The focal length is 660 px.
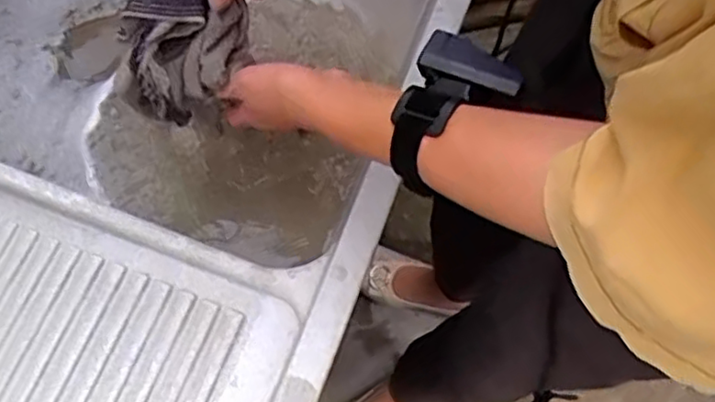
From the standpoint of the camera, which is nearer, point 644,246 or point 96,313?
point 644,246

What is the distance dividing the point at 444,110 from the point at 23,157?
0.419 m

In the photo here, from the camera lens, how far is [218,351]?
0.515 metres

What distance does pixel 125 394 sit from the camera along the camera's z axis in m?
0.496

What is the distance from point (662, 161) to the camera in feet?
1.007

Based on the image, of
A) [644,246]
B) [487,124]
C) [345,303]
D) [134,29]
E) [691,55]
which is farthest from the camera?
[345,303]

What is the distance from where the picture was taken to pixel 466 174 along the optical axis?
1.308ft

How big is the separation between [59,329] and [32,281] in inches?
2.08

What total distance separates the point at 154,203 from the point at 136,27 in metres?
0.197

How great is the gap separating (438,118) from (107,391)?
327mm

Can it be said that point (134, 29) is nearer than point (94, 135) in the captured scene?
Yes

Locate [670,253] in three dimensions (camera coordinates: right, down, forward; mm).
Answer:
(131, 23, 306)

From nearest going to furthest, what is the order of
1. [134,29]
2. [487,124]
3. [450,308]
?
[487,124], [134,29], [450,308]

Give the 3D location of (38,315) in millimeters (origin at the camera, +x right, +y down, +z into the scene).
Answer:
(-268, 96, 517)

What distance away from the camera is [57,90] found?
25.28 inches

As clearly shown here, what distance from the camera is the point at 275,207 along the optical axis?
2.044ft

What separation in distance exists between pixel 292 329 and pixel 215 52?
225 mm

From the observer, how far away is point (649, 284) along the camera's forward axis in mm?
310

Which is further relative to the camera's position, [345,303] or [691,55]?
[345,303]

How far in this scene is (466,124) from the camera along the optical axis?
40.7 centimetres

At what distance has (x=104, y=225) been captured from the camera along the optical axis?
0.550 m

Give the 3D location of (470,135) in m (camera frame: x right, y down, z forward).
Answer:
(0.064, -0.038, 0.403)

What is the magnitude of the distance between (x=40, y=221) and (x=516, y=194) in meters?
0.402
